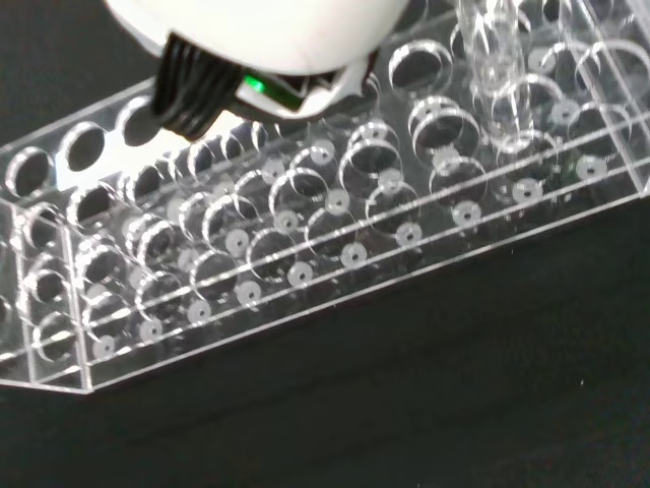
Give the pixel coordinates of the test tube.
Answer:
[488, 53]

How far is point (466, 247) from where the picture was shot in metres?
0.247

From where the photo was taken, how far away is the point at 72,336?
28.8 cm

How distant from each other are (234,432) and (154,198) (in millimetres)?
116

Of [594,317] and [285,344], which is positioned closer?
[594,317]

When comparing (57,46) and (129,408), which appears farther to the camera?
(57,46)

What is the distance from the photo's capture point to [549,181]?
24.2 cm

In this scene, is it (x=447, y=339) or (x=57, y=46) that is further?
(x=57, y=46)

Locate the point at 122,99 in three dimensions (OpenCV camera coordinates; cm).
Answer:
(-7.6, -5.4, 23.1)

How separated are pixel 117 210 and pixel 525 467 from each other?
0.213 m

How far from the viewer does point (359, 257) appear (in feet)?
0.845

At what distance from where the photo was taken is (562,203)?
0.788 feet

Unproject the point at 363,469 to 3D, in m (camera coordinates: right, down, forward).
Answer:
(0.013, 0.085, 0.238)

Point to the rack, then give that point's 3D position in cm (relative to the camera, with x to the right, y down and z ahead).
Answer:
(306, 255), at (-0.9, 0.5, 26.3)

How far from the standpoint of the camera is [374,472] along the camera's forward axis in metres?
0.236

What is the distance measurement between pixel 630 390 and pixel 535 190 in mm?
80

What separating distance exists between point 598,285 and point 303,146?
5.30 inches

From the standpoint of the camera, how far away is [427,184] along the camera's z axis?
251 mm

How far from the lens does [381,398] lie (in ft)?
0.796
